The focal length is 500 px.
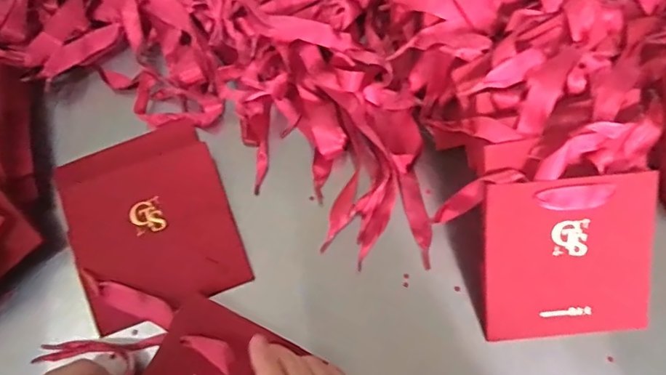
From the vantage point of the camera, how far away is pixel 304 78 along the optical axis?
1.639ft

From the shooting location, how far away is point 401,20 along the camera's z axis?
0.48 m

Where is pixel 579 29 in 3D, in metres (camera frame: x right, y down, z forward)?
(0.206, -0.132, 0.419)

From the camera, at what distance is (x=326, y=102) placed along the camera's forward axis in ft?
1.60

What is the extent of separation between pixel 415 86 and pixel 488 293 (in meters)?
0.20

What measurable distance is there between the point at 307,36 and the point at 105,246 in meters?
0.27

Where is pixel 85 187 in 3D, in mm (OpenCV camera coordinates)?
(-230, 0, 467)

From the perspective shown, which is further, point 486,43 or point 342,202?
point 342,202

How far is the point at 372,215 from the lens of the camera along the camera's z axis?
0.47 metres

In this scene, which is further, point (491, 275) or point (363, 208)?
point (363, 208)

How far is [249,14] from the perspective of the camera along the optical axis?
0.49 m

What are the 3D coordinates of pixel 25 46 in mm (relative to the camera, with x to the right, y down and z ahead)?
(-310, -143, 507)

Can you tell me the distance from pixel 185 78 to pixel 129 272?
19.3 centimetres

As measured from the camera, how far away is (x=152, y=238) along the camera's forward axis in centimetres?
45.5

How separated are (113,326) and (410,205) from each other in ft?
0.94

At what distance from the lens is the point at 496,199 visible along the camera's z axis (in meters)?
0.41

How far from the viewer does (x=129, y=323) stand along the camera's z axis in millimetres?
437

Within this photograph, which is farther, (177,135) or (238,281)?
(177,135)

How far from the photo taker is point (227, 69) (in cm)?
50.4

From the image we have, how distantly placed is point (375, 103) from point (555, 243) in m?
0.21

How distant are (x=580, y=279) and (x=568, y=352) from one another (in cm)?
6.5
